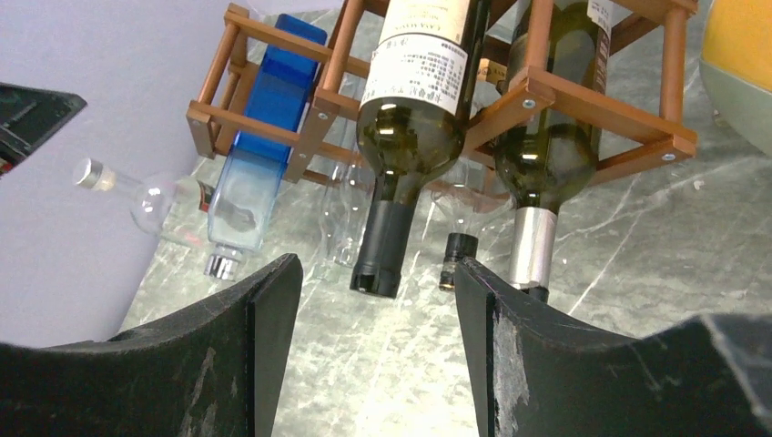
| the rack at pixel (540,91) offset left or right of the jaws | Right: 9cm. |
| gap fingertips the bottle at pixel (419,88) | 13cm. |
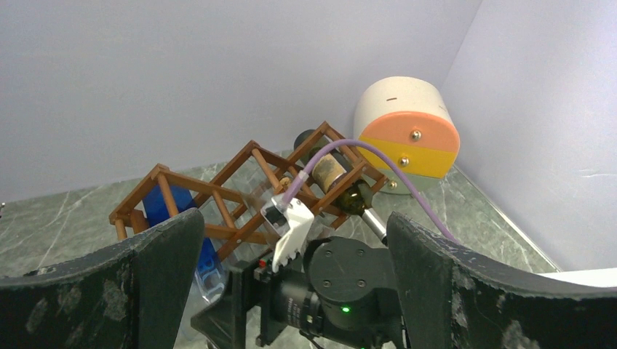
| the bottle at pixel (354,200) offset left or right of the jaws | Right: 9cm. |
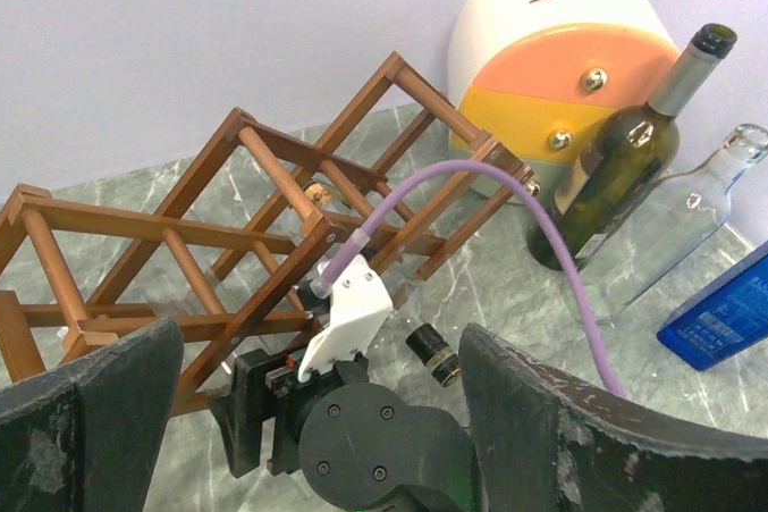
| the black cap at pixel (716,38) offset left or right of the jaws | Right: 29cm. |
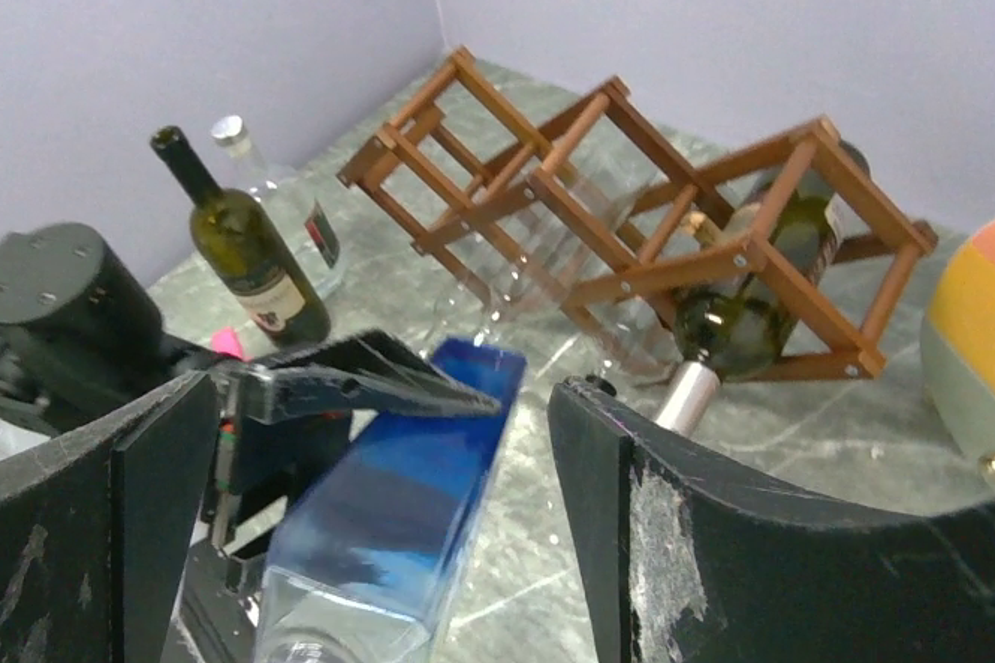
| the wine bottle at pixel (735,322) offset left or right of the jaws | Right: 22cm. |
